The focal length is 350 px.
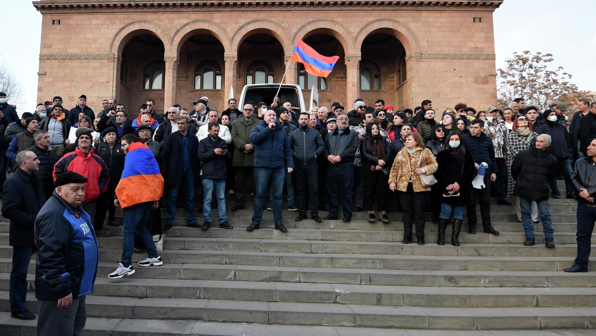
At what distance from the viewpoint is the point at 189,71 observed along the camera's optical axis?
2532 centimetres

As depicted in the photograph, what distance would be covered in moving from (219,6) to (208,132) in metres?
17.2

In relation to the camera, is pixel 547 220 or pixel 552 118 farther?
pixel 552 118

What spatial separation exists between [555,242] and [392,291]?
4.14 metres

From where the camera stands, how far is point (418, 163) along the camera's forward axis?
678cm

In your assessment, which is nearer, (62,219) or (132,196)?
(62,219)

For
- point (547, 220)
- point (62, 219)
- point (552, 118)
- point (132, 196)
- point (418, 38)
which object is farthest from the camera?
point (418, 38)

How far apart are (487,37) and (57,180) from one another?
2453 cm

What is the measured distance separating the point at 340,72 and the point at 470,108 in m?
15.0

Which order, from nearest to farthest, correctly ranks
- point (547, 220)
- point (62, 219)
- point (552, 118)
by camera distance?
point (62, 219) < point (547, 220) < point (552, 118)

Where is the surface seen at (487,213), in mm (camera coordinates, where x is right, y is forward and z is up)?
(3909, 7244, -946)

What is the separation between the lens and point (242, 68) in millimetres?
25336

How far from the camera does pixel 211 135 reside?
7.36m

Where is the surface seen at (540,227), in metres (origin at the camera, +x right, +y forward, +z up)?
(5.17, 7.51, -1.27)

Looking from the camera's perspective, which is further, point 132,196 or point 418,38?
point 418,38

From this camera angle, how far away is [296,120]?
31.6ft

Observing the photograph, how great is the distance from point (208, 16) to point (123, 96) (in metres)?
7.96

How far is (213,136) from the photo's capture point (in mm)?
7376

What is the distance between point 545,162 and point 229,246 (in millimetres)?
6265

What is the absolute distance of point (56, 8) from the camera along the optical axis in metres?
21.9

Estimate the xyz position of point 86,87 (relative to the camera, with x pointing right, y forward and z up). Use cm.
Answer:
(-1277, 2122, 480)

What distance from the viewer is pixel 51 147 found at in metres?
8.29

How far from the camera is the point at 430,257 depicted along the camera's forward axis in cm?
627
